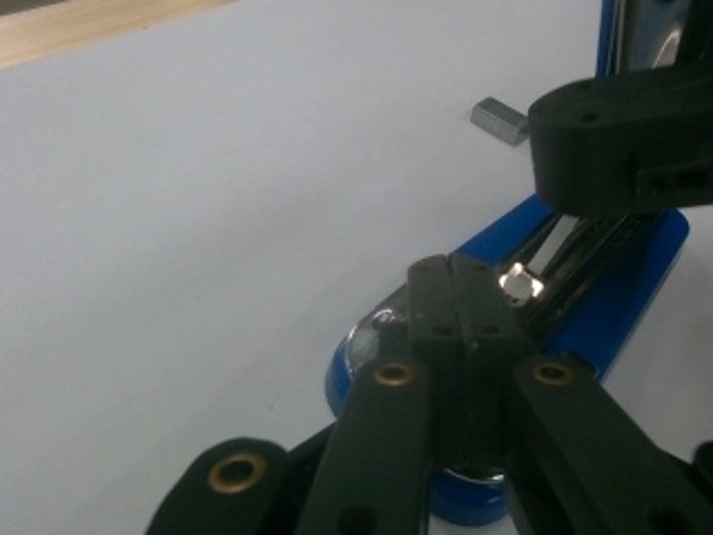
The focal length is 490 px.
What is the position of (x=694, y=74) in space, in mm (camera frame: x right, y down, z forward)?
(64, -36, 85)

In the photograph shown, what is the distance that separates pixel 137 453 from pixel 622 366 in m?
0.133

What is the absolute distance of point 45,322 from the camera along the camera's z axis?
143 mm

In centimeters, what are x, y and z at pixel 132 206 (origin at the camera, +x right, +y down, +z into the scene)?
(-7.6, -2.1, 17.3)

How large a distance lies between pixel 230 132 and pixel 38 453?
130mm

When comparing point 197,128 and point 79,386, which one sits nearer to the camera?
point 79,386

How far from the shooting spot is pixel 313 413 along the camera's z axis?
4.99 inches

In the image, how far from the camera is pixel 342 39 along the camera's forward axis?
258 millimetres

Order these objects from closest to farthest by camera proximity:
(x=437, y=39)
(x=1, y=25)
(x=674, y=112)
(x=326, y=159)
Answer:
(x=674, y=112)
(x=326, y=159)
(x=437, y=39)
(x=1, y=25)

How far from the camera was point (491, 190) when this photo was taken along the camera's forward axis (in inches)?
7.30

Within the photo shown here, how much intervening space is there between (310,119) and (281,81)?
0.033 m

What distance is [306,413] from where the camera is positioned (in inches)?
4.99

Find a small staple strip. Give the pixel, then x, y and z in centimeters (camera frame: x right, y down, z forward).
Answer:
[500,119], at (6.2, -6.4, 20.4)

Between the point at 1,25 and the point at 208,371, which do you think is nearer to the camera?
the point at 208,371

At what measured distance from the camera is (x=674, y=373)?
136mm

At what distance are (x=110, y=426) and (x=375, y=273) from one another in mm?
83

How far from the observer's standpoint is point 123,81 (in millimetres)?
221

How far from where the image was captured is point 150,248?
16.1cm
